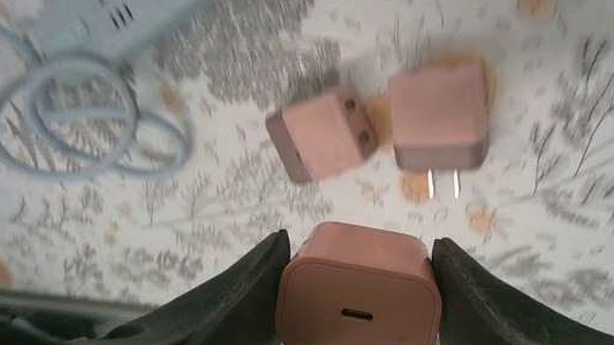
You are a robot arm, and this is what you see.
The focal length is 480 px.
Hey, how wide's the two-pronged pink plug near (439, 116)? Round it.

5 centimeters

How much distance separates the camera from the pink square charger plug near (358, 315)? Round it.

12 centimeters

